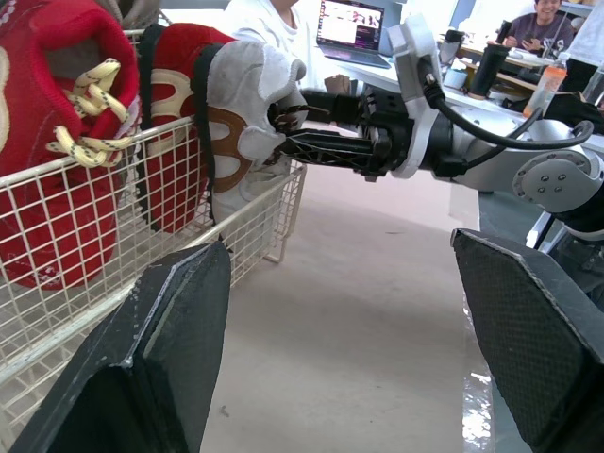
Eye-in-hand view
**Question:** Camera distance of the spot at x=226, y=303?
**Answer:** 9.6 cm

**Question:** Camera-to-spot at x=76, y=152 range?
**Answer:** 18.5 cm

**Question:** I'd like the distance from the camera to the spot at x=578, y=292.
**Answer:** 6.5 cm

